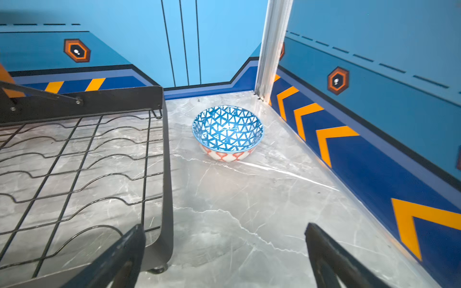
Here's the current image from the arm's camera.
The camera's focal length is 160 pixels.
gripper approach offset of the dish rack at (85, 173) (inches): 5.1
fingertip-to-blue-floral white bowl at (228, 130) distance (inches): 9.4
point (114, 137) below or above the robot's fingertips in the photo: above
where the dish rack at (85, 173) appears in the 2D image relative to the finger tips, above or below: above
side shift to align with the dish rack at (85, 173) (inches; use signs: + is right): -7.9
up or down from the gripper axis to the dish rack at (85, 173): down
